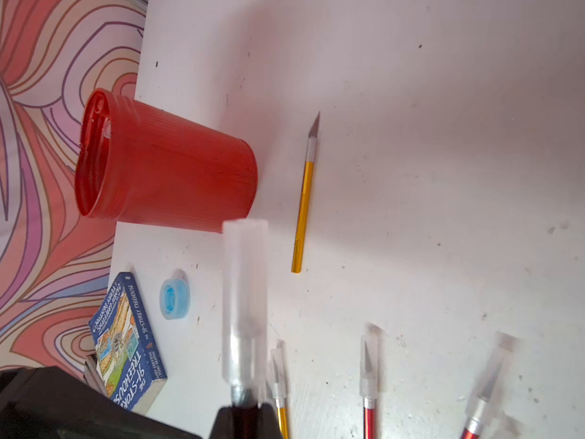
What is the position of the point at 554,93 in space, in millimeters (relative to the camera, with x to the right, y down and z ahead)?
(141, -63, 200)

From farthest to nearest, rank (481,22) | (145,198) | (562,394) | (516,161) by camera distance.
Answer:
(145,198)
(481,22)
(516,161)
(562,394)

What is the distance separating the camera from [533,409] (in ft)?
0.60

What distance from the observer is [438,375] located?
0.699 feet

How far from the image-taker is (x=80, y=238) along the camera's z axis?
0.59m

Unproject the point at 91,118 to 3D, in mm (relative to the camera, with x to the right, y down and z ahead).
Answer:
(-193, -90, 285)

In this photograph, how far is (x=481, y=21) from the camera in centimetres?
22.8

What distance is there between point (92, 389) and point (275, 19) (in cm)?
36.1

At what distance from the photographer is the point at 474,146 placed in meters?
0.22

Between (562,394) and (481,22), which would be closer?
(562,394)

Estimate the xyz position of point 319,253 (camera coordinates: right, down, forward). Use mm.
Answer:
(22, 29, 282)

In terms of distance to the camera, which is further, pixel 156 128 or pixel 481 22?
pixel 156 128

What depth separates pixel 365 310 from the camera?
0.25 metres

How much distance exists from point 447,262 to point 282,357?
16.3cm

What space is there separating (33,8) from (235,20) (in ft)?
1.31

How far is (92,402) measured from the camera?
0.403ft

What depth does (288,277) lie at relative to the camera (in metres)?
0.30

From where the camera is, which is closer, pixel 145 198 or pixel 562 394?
pixel 562 394

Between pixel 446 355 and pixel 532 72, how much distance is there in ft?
0.53

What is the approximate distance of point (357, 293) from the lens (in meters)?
0.26

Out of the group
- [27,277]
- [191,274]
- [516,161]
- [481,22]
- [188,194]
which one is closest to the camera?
[516,161]

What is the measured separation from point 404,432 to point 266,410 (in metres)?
0.18

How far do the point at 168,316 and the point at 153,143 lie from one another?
23.7cm
